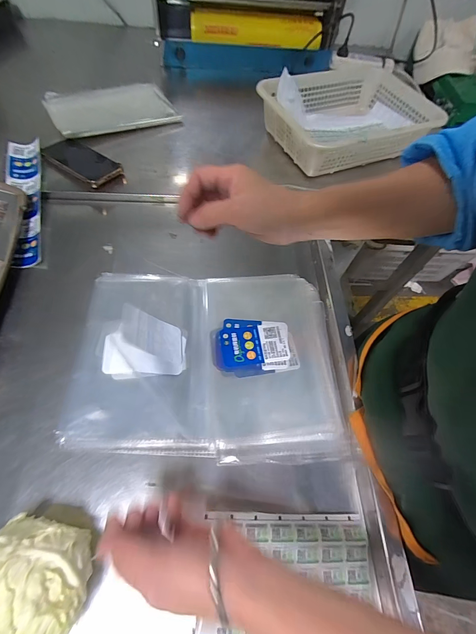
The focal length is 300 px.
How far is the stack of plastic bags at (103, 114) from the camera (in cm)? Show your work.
Endpoints: (49, 117), (172, 104)
Real span ≈ 29.1 cm
Span in pixels = sqrt((172 - 49)^2 + (117 - 104)^2) = 124 px
Depth = focal length * real span / span in pixels = 300 * 29.1 / 124 = 70.4 cm
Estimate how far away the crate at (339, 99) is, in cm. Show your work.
Endpoints: (267, 132), (423, 94)
Real span ≈ 36.5 cm
Span in pixels = sqrt((423 - 267)^2 + (132 - 94)^2) = 161 px
Depth = focal length * real span / span in pixels = 300 * 36.5 / 161 = 68.0 cm
